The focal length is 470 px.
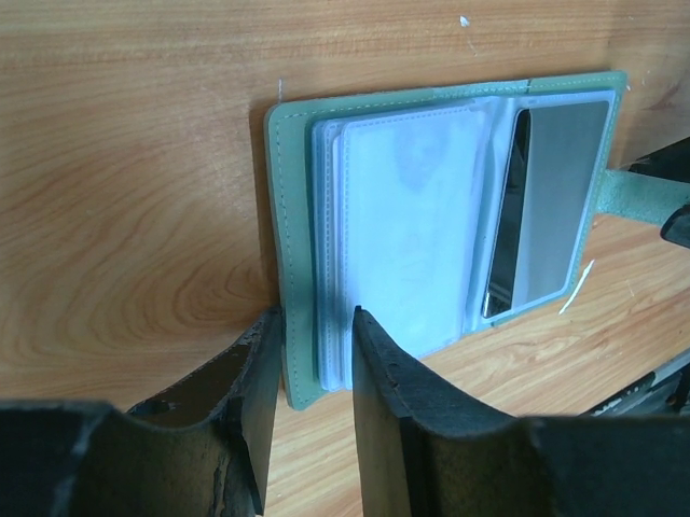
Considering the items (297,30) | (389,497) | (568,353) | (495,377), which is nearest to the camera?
(389,497)

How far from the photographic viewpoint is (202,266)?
0.430 ft

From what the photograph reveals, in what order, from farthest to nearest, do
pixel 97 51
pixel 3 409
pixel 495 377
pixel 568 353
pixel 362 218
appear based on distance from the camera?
pixel 568 353 > pixel 495 377 > pixel 362 218 > pixel 97 51 > pixel 3 409

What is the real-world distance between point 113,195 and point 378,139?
0.242ft

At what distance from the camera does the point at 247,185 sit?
13.0 centimetres

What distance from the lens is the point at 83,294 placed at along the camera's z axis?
0.116 meters

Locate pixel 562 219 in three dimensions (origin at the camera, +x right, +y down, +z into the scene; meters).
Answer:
(0.092, -0.017, 0.203)

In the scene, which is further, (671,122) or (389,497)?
(671,122)

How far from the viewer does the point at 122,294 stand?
0.397ft

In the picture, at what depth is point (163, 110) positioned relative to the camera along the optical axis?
0.364 feet

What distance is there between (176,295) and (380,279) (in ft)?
0.213

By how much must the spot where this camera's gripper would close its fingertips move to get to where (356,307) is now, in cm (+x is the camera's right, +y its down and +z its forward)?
(1.3, -0.3, 0.2)

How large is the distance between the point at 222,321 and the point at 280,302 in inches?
0.77

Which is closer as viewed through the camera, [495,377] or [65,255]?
[65,255]

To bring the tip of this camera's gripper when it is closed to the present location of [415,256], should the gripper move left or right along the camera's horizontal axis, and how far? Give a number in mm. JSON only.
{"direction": "right", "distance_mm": 33}

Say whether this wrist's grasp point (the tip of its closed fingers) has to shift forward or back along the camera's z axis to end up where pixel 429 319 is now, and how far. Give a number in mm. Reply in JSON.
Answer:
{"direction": "forward", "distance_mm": 29}

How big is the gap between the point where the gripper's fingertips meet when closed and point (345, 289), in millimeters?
13

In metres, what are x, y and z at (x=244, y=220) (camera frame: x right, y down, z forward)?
(-0.029, -0.011, 0.133)

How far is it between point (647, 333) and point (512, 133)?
0.787ft

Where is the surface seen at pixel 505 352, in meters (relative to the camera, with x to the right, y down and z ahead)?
(0.080, 0.047, 0.237)

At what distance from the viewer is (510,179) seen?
17.4 cm

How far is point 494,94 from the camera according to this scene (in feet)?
0.537

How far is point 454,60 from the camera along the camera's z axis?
0.504ft

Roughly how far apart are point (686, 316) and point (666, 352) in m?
0.031

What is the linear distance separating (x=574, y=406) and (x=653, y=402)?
140 mm

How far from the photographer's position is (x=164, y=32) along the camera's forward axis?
10.5 centimetres

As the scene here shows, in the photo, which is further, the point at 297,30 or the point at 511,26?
the point at 511,26
